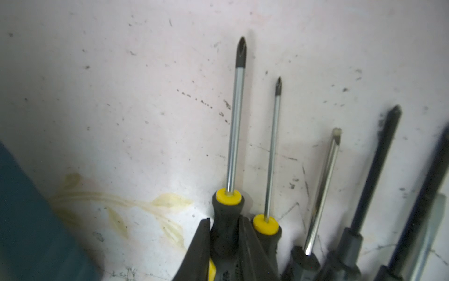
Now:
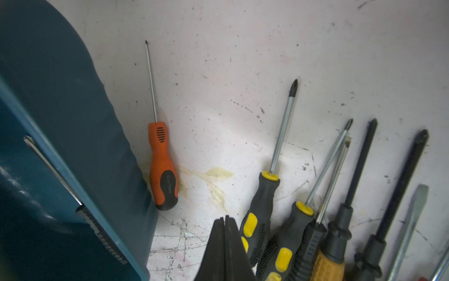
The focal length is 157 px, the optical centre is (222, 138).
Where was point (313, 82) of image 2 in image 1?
[301, 55]
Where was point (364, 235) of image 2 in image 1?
[372, 266]
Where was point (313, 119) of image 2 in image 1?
[303, 113]
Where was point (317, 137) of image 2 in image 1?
[310, 140]
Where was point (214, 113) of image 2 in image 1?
[154, 112]
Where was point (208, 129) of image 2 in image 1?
[147, 137]
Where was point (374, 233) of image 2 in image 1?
[386, 264]
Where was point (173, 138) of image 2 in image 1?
[96, 155]
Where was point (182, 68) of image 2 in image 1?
[92, 40]
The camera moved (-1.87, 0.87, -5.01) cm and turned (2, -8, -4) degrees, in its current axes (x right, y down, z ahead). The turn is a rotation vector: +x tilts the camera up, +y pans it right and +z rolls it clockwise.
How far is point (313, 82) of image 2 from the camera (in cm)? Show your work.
Match in image 1: (301, 55)
Lens distortion: small, but non-square pixels can throw off triangulation
Depth by eye ≈ 12.3 cm
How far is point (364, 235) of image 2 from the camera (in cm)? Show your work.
Match in image 1: (372, 266)
Lens distortion: small, but non-square pixels can throw off triangulation
Depth by eye ≈ 13.2 cm
